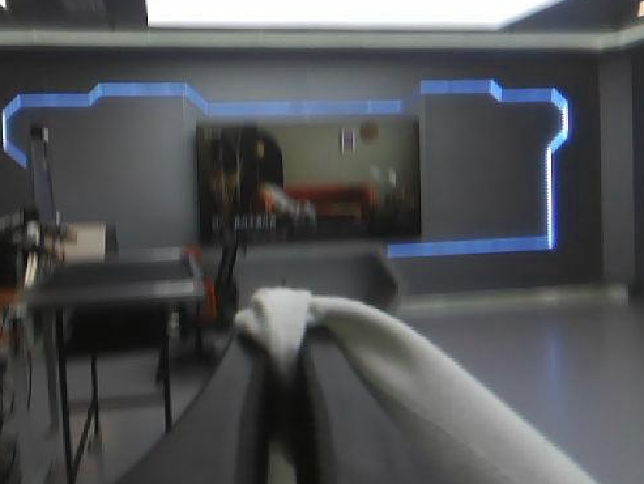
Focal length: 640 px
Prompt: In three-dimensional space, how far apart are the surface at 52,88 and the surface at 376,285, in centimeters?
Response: 211.1

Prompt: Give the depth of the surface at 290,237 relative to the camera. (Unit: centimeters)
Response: 363.5

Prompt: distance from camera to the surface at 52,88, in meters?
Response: 3.385

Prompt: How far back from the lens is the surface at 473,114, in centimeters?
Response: 396.9

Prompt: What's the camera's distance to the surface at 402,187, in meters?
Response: 3.806

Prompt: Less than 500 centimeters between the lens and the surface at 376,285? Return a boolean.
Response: true

